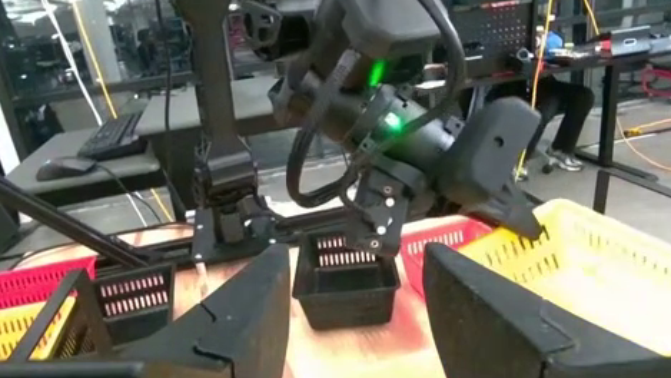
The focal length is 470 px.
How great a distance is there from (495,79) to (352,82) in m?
2.375

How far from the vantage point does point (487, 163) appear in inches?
11.97

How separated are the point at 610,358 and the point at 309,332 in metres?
0.467

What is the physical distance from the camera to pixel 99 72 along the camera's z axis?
3.297 meters

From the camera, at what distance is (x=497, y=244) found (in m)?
0.381

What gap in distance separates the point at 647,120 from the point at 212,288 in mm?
4071

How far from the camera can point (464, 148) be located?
0.310m

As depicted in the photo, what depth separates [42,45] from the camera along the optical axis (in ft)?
10.445

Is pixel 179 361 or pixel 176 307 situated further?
pixel 176 307

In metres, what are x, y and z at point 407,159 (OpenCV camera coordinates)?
(0.050, -0.021, 0.329)

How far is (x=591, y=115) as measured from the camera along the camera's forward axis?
3533 mm

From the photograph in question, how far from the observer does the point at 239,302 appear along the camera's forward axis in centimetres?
7.3

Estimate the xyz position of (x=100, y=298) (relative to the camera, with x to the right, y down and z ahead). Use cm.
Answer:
(-28.8, 13.4, 56.1)

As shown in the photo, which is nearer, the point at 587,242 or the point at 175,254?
the point at 587,242

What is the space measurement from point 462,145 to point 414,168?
0.037m

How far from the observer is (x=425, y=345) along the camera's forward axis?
0.466 metres

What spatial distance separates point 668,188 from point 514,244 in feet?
9.870

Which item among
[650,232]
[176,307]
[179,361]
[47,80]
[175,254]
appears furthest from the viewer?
[47,80]

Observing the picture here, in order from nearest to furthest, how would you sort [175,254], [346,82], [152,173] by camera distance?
[346,82], [175,254], [152,173]

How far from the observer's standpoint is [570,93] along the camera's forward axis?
282.1 cm

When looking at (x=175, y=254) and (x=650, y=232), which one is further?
(x=650, y=232)

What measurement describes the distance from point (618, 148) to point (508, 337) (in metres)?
4.023

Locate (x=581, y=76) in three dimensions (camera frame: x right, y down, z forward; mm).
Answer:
(1589, -728, 3040)
